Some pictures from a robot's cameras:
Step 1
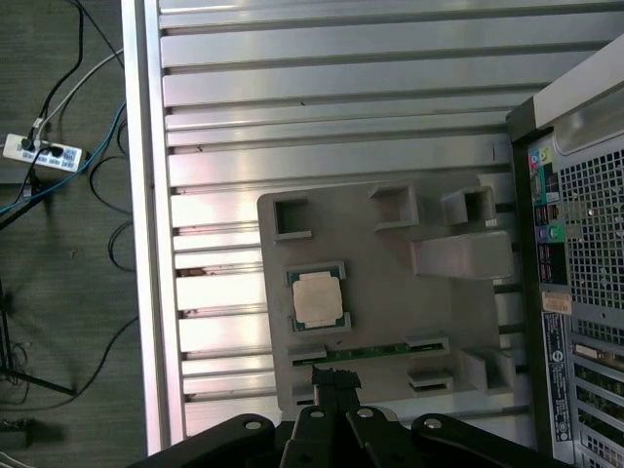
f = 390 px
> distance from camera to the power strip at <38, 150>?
approx. 116.8 centimeters
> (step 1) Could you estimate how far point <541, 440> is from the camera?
approx. 36.4 centimeters
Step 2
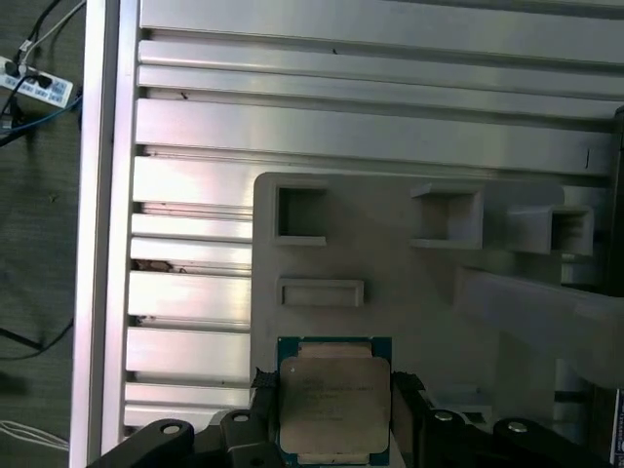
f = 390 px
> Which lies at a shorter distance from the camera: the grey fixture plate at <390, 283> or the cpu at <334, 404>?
the cpu
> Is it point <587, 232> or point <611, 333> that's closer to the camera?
point <611, 333>
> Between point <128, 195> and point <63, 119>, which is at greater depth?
point <63, 119>
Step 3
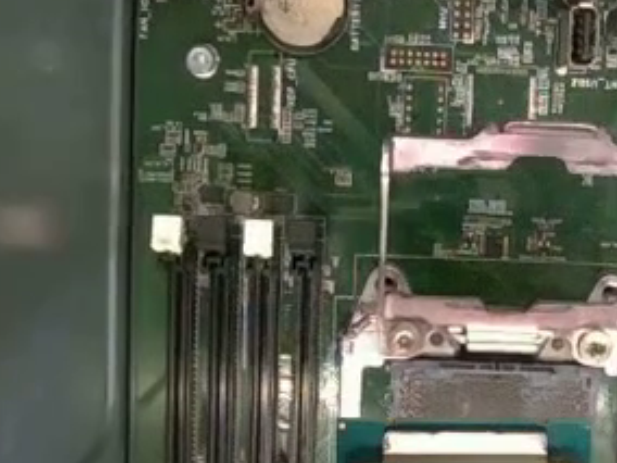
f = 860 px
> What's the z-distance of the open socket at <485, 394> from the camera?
approx. 20.9 centimeters
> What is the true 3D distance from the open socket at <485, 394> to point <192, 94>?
approx. 10.2 centimeters
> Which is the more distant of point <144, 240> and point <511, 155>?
point <144, 240>
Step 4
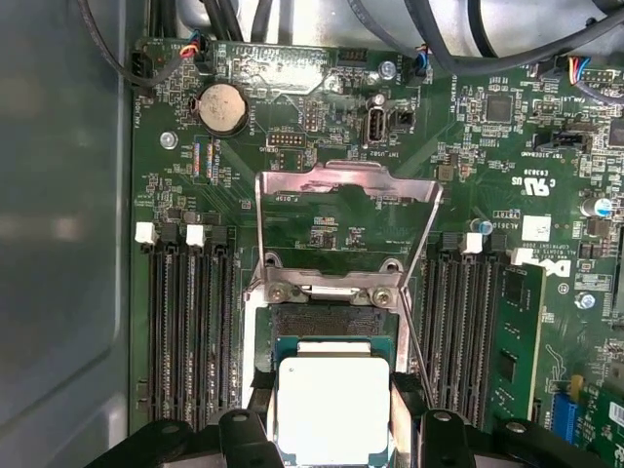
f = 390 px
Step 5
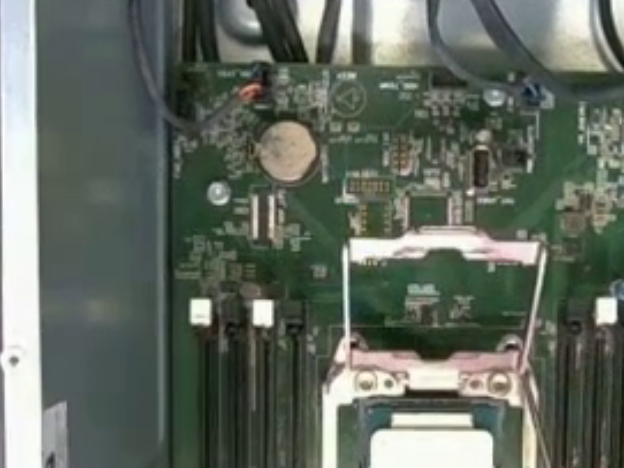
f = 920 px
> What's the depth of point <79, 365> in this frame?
approx. 23.3 centimeters
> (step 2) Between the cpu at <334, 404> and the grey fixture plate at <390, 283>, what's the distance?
approx. 13.1 centimeters
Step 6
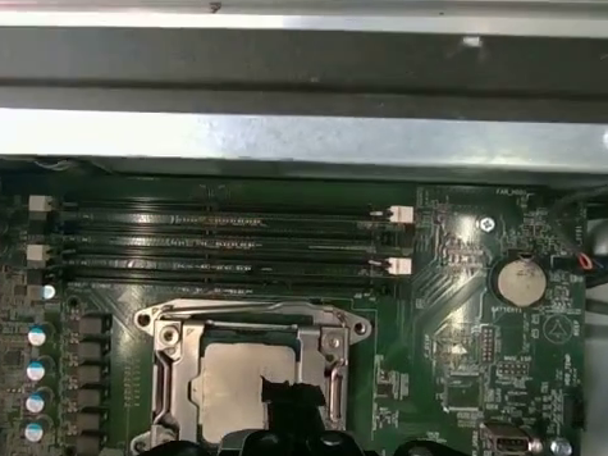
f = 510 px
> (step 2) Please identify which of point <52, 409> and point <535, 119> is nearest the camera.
point <535, 119>
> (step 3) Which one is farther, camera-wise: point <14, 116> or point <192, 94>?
point <192, 94>
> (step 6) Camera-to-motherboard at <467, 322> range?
approx. 22.7 centimeters
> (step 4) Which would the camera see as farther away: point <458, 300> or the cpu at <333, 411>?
point <458, 300>
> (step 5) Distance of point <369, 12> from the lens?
approx. 33.9 centimeters
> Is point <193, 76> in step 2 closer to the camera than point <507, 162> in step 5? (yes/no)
yes
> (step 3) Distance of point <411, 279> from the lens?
approx. 21.3 centimeters
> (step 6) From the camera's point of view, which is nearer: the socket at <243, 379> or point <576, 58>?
point <576, 58>
